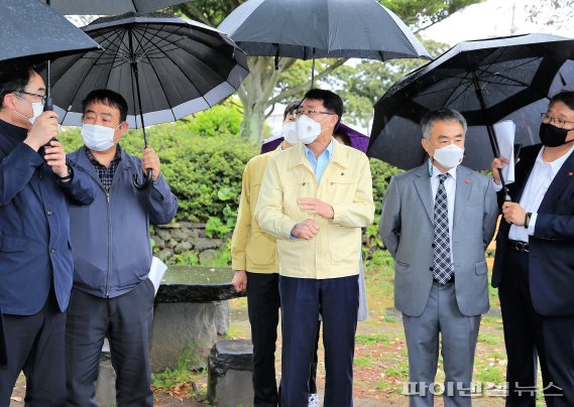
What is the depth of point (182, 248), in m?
9.523
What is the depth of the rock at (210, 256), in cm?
958.6
